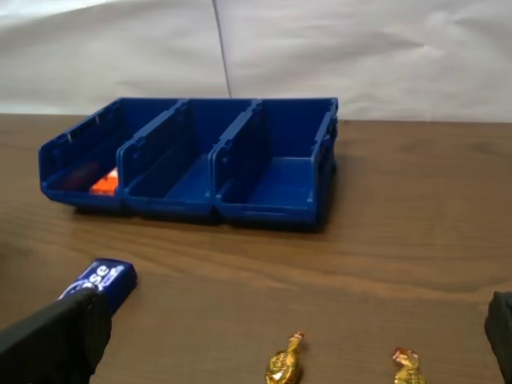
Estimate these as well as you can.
Operator: To shove the blue box at (100, 278) toward the middle of the image, which side of it do you press on, right or left?
Robot: left
Operator: Moving the blue box at (100, 278) the greatest distance sideways to touch a side border, which border, left or right, would it touch?
Robot: right
